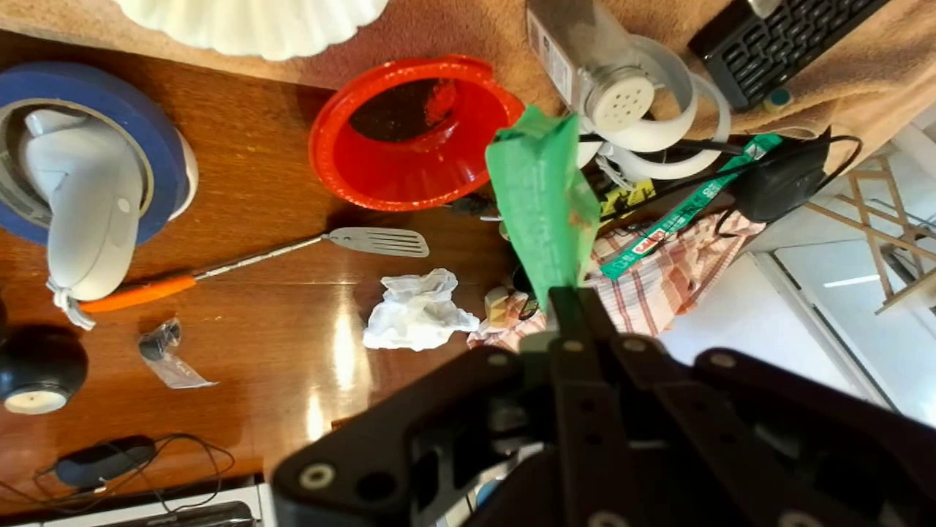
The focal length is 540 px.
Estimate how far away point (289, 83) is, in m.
0.353
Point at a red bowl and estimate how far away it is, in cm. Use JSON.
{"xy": [391, 176], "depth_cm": 41.3}
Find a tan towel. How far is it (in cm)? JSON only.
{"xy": [866, 88], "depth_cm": 51.2}
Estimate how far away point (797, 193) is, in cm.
65.7
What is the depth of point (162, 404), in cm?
62.9
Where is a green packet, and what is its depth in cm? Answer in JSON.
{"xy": [547, 202], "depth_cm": 16.0}
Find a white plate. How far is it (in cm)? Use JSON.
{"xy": [281, 30], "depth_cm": 27.9}
